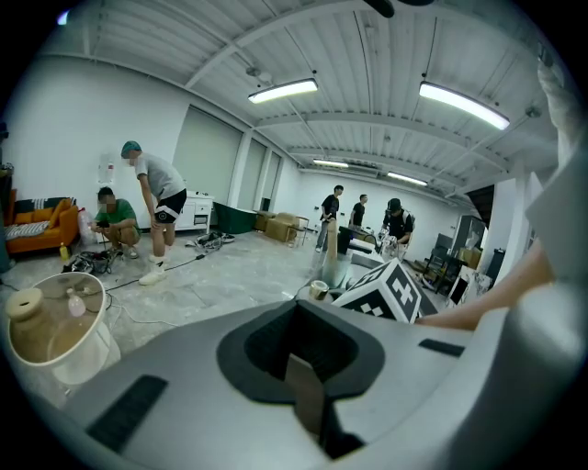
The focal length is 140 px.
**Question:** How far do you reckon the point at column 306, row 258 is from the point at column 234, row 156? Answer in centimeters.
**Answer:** Estimated: 289.8cm.

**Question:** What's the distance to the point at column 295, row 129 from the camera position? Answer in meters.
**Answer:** Its depth is about 2.948m.

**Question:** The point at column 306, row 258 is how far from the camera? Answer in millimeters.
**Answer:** The point at column 306, row 258 sits about 2665mm away.

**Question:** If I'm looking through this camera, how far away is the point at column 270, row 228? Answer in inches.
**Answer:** I'd say 130.4in.

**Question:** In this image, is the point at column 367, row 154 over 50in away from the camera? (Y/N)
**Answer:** Y.

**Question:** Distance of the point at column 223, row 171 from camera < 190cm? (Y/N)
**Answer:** N.

